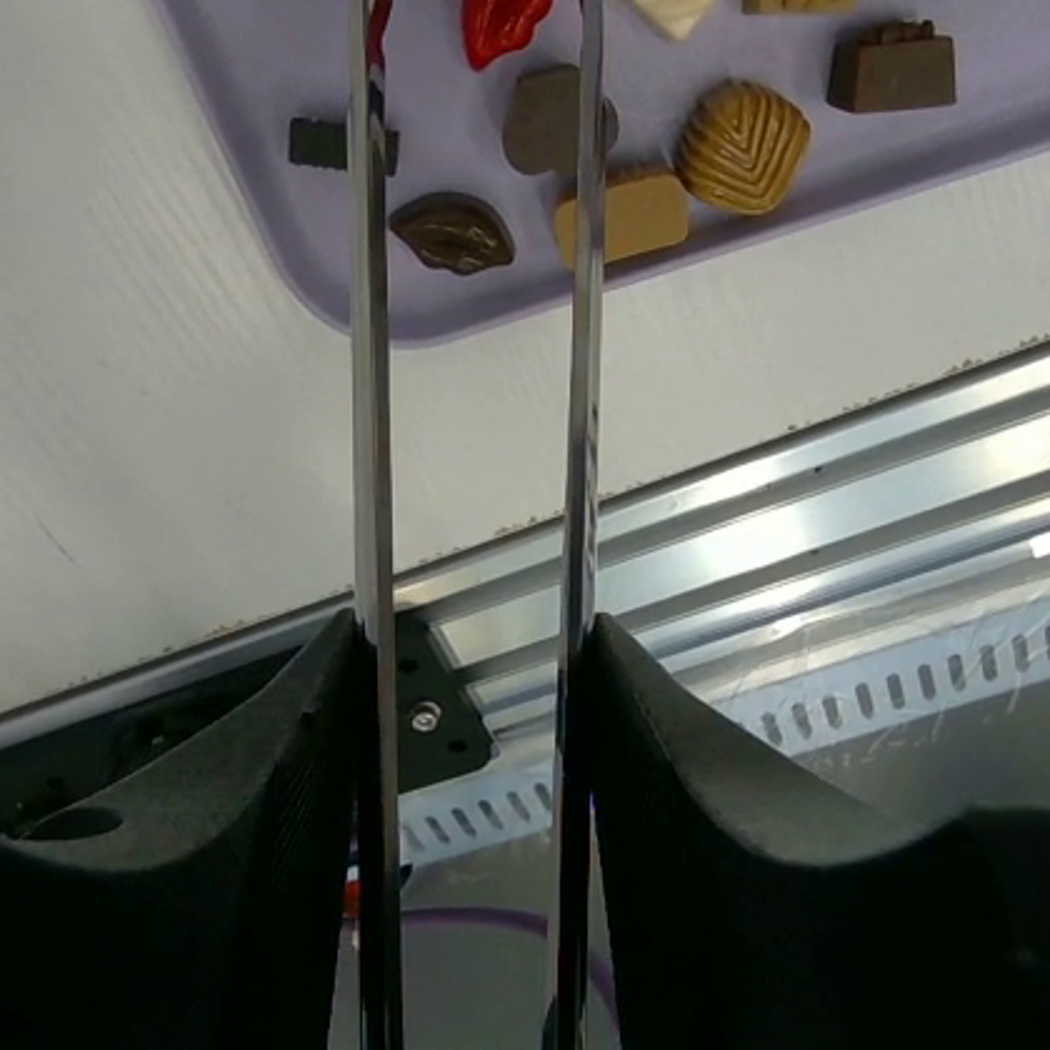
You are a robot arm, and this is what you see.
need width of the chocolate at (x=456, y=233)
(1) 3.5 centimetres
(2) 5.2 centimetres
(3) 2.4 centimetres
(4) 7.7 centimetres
(3) 2.4 centimetres
